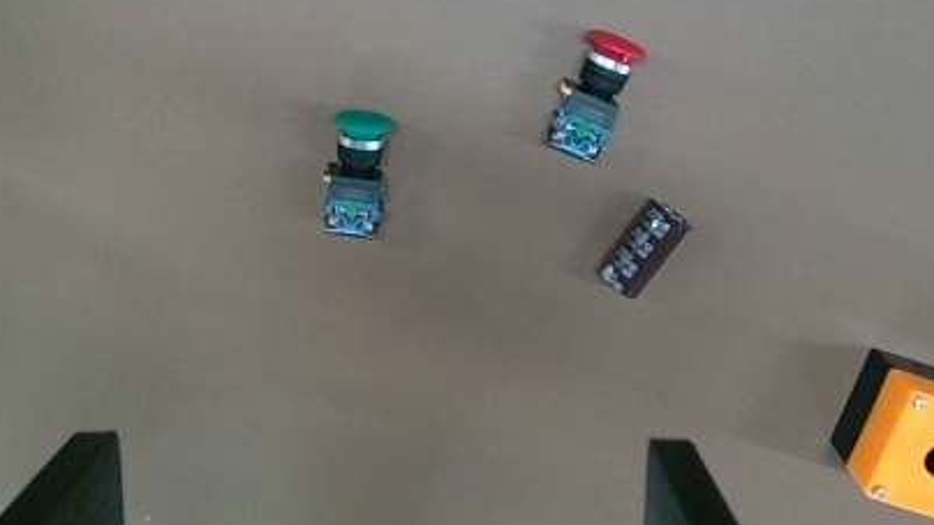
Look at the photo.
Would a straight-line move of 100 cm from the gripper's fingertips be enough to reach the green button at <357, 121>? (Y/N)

Y

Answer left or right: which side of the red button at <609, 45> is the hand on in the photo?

Left

